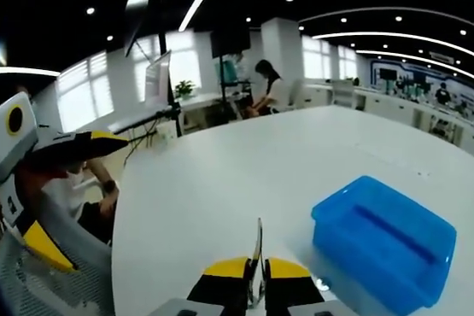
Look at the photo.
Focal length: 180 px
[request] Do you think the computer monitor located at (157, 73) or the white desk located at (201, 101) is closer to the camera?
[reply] the computer monitor
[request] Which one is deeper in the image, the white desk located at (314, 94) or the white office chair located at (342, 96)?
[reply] the white desk
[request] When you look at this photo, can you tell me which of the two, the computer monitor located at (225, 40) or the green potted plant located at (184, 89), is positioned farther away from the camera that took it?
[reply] the green potted plant
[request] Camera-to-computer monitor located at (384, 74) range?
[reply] about 364.0 cm
